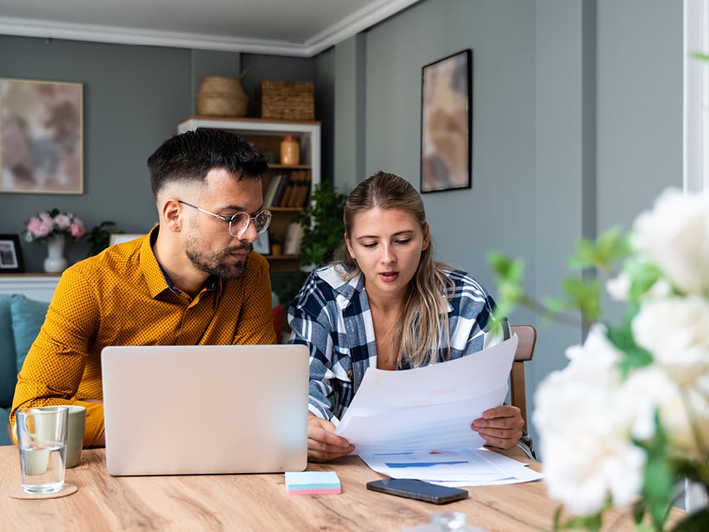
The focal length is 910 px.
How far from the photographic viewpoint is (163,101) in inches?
258

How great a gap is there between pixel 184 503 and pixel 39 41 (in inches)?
221

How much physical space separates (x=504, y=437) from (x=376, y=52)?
448cm

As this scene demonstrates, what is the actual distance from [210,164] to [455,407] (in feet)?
2.73

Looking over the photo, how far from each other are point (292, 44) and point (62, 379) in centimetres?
525

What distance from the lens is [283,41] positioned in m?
6.66

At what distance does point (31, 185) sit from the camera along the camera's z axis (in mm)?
6231

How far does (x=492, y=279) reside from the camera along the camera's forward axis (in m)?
4.67

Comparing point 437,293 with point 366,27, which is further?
point 366,27

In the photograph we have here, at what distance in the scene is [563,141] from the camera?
13.0 ft

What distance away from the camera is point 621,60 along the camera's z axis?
11.9 ft

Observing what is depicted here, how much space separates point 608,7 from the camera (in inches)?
146

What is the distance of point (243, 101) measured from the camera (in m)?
6.30

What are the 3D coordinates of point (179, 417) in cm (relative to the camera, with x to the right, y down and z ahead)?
(-28, 24, 142)

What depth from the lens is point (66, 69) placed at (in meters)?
6.31

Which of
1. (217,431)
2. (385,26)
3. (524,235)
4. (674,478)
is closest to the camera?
(674,478)

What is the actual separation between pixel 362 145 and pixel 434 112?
1056 mm

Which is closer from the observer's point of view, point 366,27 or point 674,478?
point 674,478

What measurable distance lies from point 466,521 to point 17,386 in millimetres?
1011

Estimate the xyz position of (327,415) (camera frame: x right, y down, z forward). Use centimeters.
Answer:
(-6, 30, 183)

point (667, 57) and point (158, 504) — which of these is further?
point (667, 57)

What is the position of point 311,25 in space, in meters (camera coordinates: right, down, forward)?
(-0.29, -1.63, 6.15)

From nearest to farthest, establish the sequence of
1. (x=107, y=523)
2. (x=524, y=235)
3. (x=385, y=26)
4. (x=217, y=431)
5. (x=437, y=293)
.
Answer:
(x=107, y=523) → (x=217, y=431) → (x=437, y=293) → (x=524, y=235) → (x=385, y=26)
